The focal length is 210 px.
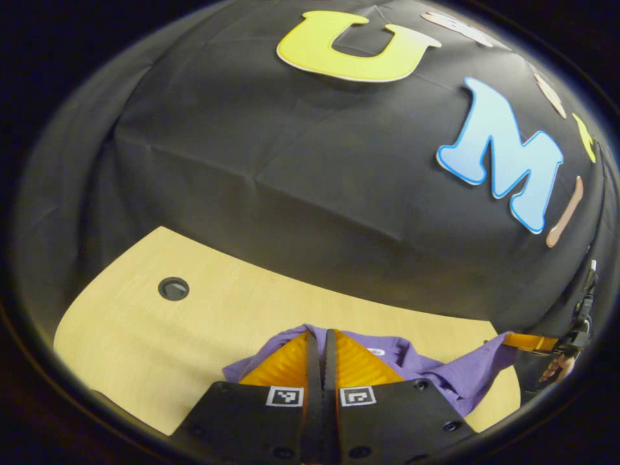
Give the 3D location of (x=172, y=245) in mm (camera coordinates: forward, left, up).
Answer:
(360, 286, -29)

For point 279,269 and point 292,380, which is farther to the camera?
point 279,269

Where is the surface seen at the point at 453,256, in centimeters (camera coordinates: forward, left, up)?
(37.3, -31.4, -5.9)

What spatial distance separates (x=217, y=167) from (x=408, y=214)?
14.83 inches

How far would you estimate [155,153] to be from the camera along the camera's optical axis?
0.365 meters

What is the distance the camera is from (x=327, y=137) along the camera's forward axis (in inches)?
12.45

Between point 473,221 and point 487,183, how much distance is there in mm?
97

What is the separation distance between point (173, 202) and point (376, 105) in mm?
484

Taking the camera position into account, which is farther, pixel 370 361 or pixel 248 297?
pixel 248 297

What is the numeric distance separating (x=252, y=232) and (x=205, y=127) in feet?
0.895

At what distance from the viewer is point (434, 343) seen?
1.173 ft

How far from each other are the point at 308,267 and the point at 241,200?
0.665 feet

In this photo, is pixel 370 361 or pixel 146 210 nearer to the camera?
pixel 370 361

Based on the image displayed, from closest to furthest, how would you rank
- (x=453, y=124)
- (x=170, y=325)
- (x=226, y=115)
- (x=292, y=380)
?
(x=292, y=380)
(x=170, y=325)
(x=453, y=124)
(x=226, y=115)

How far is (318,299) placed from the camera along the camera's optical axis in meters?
0.391

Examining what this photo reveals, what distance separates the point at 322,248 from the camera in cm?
39.8

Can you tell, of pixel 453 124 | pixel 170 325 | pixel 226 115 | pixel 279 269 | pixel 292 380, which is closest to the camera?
pixel 292 380

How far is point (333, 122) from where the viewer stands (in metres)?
0.308

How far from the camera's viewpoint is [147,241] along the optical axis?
0.332 m

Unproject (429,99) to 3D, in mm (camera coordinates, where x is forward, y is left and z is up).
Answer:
(251, -209, 276)

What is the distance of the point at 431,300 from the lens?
44.5 cm

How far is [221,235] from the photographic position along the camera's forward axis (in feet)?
1.363

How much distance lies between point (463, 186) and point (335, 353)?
382 millimetres
